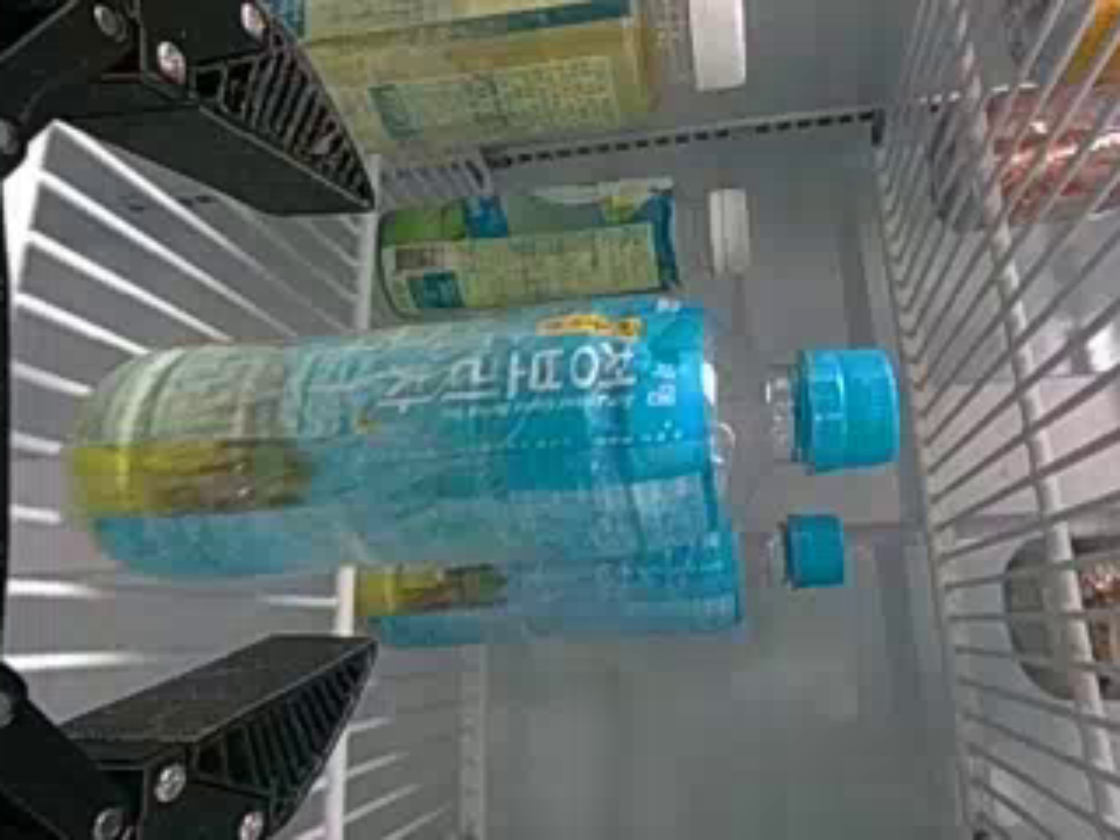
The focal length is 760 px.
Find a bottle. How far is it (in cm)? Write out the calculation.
Pixel: (544, 432)
Edge pixels: (74, 472), (893, 404)
Size in the image = √((893 - 74)² + (472 - 404)²) = 822 px
Real size ≈ 20.1 cm
Depth = focal length × real size / size in the image = 760 × 20.1 / 822 = 18.6 cm
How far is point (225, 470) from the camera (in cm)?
18.2
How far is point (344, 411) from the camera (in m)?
0.18
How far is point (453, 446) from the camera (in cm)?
17.8
